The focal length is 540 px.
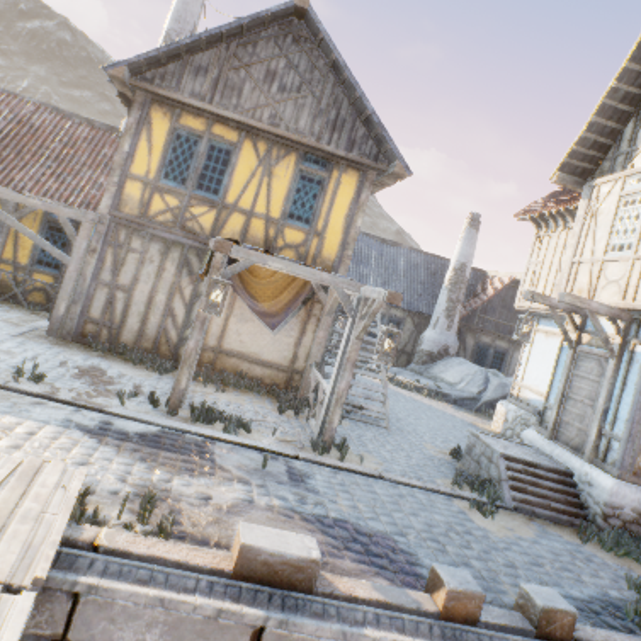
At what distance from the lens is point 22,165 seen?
48.9 feet

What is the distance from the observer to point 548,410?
12540 mm

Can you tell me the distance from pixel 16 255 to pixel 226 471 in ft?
35.3

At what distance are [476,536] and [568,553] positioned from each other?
1.60m

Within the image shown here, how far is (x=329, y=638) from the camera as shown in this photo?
15.5 feet

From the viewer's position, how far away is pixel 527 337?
11.6m

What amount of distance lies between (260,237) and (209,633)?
9415mm

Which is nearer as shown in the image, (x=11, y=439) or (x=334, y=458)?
(x=11, y=439)

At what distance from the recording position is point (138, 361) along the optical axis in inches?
483

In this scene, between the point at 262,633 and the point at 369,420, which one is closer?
the point at 262,633

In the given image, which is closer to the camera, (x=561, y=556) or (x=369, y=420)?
(x=561, y=556)

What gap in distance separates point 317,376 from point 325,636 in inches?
290

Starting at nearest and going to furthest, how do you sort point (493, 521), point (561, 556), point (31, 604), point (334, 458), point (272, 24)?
point (31, 604)
point (561, 556)
point (493, 521)
point (334, 458)
point (272, 24)

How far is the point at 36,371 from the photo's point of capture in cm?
945

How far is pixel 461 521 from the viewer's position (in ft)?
27.7

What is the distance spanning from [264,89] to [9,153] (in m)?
8.04

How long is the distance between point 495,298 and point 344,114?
15.2 metres

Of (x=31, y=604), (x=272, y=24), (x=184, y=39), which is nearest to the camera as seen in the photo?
(x=31, y=604)

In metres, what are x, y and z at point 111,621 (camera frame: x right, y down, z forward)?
(-1.58, 2.24, 4.40)

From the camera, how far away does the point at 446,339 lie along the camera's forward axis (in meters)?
24.3

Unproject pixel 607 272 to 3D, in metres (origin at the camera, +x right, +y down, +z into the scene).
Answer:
(5.96, -1.04, 11.20)

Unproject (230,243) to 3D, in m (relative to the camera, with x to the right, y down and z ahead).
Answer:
(-1.31, -1.15, 7.84)

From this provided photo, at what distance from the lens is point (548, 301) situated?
1171 centimetres
